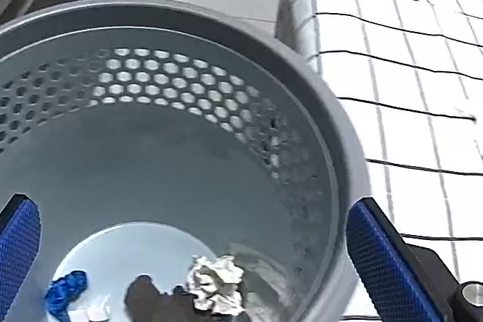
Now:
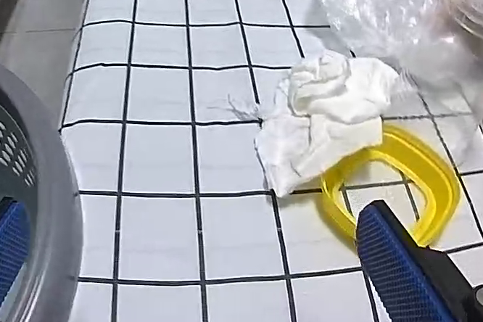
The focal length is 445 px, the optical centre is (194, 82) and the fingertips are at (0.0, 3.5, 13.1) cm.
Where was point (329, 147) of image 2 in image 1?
out of view
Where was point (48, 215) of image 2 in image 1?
[356, 176]
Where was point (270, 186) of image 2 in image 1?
out of view
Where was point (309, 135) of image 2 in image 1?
out of view
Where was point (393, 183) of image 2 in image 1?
out of view
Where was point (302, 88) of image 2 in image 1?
out of view
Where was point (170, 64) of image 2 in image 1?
[399, 60]
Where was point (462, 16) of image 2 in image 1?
out of view
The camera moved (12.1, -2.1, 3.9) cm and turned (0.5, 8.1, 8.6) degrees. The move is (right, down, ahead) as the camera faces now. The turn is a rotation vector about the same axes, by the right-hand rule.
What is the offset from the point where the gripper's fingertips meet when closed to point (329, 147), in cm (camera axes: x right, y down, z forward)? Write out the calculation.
In image 1: out of view, so can't triangulate
Estimated depth ≈ 21.9 cm
Right of the camera ≈ 6.9 cm
Down from the camera ≈ 3.3 cm
Offset = (right, down, depth) - fingertips = (6.9, 3.3, 21.9) - (0.0, 3.5, 13.1) = (6.9, -0.2, 8.8) cm
Between the fingers? no
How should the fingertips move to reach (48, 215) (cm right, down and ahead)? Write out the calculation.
In image 1: (356, 176)
Lens distortion: too large to triangulate
Estimated depth ≈ 17.9 cm
Right of the camera ≈ -6.3 cm
Down from the camera ≈ 5.8 cm
Offset = (right, down, depth) - fingertips = (-6.3, 5.8, 17.9) - (0.0, 3.5, 13.1) = (-6.3, 2.3, 4.8) cm
Between the fingers? no
